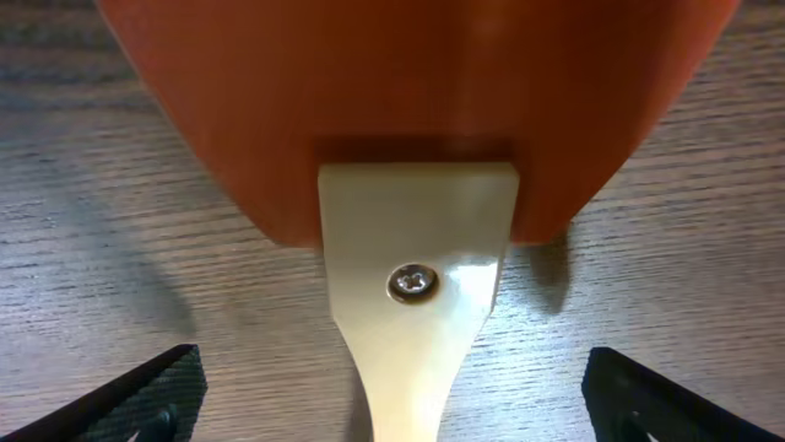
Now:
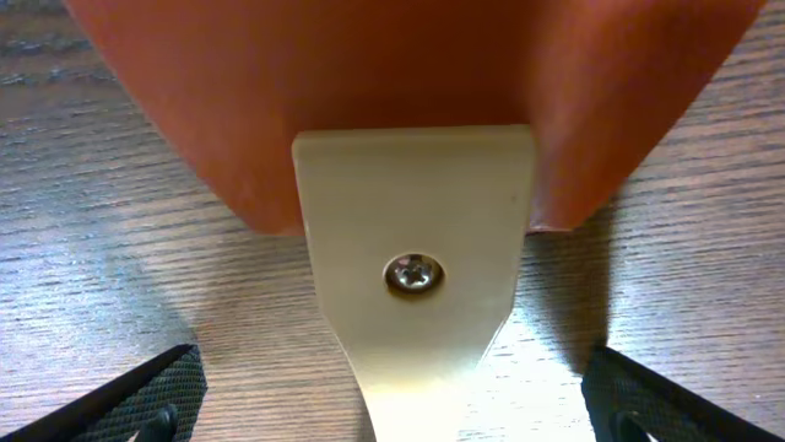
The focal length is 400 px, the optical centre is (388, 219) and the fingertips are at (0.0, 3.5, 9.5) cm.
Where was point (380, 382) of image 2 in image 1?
[380, 375]
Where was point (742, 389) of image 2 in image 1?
[674, 370]
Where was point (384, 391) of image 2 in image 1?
[383, 382]
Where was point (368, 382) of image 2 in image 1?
[369, 375]
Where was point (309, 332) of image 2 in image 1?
[312, 329]
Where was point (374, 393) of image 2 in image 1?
[374, 385]
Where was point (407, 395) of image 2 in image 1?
[402, 385]
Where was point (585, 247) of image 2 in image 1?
[551, 254]
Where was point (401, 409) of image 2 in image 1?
[396, 397]
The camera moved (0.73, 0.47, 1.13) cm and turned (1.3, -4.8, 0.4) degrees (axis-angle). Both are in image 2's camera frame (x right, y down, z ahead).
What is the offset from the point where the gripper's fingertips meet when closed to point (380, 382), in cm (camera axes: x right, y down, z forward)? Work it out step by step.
In image 1: (380, 375)
Lens distortion: small
Corrected for the turn = (380, 375) rotated by (-1.3, 4.8, -0.4) degrees = (415, 386)
Shift in x = 415 - 380 = 35 px
Pixels from centre = 415 - 388 = 27 px
Depth = (focal length × move right - pixels from centre × move ahead) / shift = (400 × 0.73 - 27 × 1.13) / 35 = (292 - 30.51) / 35 = 261.49 / 35 = 7.5 cm
Right of the camera = (x - centre x) × depth / focal length = (380 - 388) × 7.5 / 400 = -0.1 cm
Down from the camera = (y - centre y) × depth / focal length = (382 - 219) × 7.5 / 400 = 3.1 cm
From the fingertips = (right, down, depth) - fingertips = (-0.1, 3.1, 7.5) - (0.0, 3.5, 9.5) = (-0.1, -0.4, -2.0) cm
Between the fingers? maybe
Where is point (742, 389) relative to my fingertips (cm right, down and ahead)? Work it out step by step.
In image 1: (674, 370)
Lens distortion: small, but the parallax is too slight for a reliable depth
Estimated depth ≈ 10.0 cm
Right of the camera ≈ 9.0 cm
Down from the camera ≈ 4.3 cm
From the fingertips = (right, down, depth) - fingertips = (9.0, 4.3, 10.0) - (0.0, 3.5, 9.5) = (9.0, 0.8, 0.5) cm
Between the fingers? no
